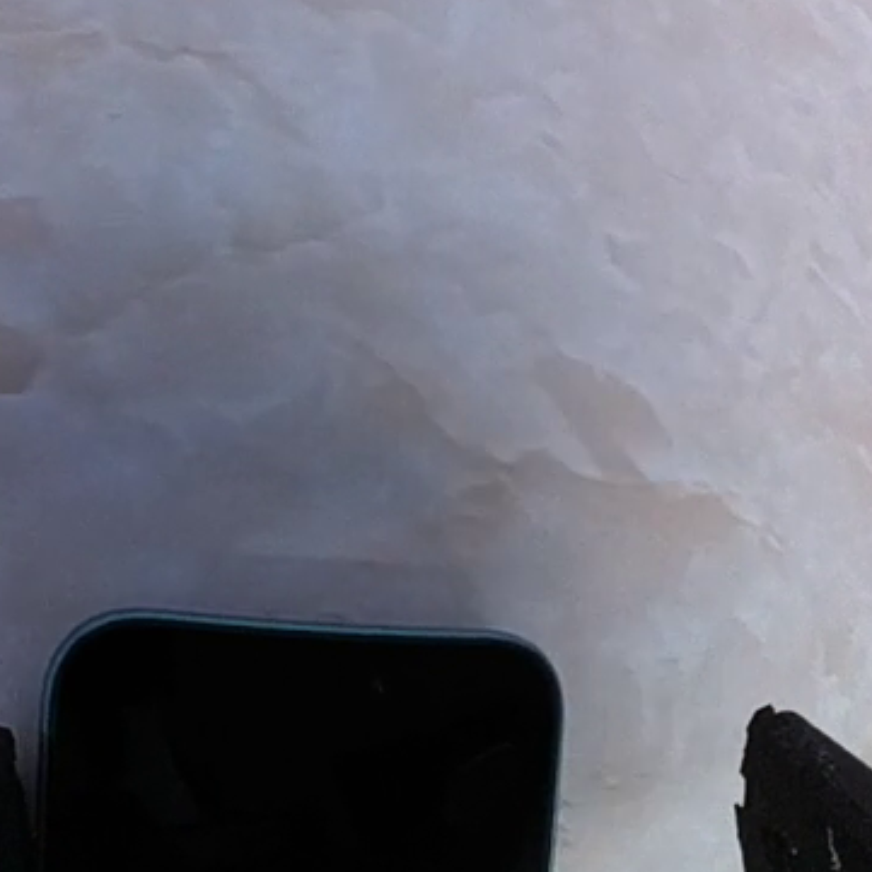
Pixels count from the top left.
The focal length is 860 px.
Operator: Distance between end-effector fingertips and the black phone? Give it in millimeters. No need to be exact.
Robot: 17
